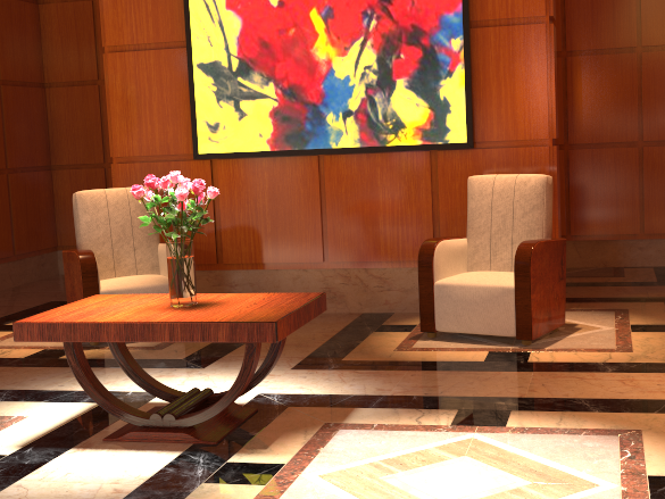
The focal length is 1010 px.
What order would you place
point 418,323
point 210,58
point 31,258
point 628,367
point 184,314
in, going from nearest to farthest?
1. point 184,314
2. point 628,367
3. point 418,323
4. point 210,58
5. point 31,258

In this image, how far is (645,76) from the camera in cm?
845

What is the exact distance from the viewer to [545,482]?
354cm

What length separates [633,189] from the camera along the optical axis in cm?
859

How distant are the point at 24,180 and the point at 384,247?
13.8ft

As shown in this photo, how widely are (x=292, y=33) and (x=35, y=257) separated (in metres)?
4.18

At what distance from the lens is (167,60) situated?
7248 millimetres

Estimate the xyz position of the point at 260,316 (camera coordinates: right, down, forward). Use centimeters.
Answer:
(-29, 27, 411)

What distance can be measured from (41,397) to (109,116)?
2858mm

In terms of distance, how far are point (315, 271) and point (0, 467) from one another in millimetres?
3411

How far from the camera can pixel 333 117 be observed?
6910mm

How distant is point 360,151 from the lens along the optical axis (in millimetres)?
6879

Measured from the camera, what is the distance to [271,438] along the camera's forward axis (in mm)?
4255

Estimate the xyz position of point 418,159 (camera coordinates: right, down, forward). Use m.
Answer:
(0.59, -0.61, 6.85)

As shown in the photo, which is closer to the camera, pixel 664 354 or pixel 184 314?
pixel 184 314

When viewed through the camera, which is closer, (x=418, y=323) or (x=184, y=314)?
(x=184, y=314)

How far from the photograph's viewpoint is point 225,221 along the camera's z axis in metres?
7.28

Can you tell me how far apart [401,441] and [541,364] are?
1464mm

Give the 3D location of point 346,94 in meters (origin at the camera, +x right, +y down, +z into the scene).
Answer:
(0.09, -1.05, 6.86)

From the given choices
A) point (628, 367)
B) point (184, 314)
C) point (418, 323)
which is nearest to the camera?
point (184, 314)

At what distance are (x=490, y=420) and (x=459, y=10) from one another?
324cm

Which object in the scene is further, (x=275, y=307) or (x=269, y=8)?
(x=269, y=8)

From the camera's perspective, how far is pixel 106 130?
387 inches
